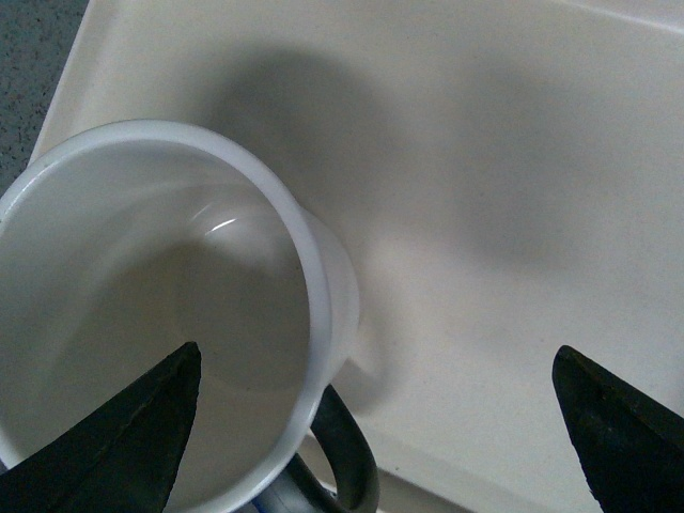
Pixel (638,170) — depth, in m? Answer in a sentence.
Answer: The estimated depth of pixel (638,170) from the camera is 0.155 metres.
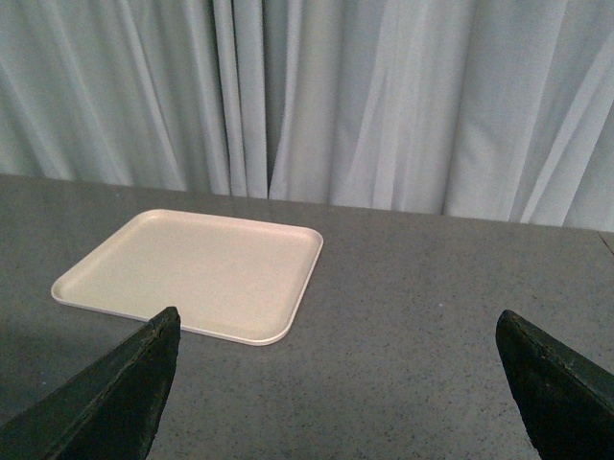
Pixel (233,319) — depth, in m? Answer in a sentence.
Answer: The estimated depth of pixel (233,319) from the camera is 0.432 metres.
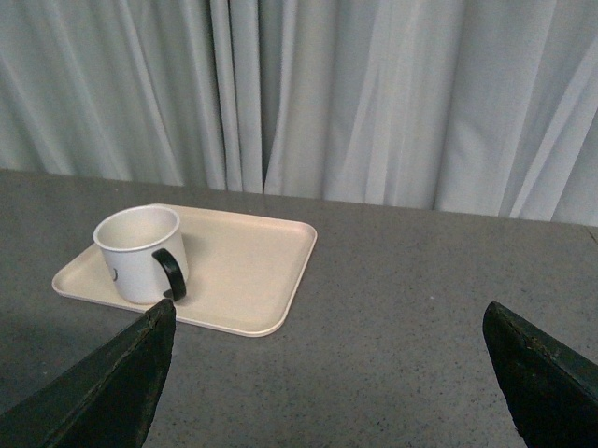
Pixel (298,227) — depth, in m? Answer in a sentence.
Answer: The estimated depth of pixel (298,227) from the camera is 0.571 metres.
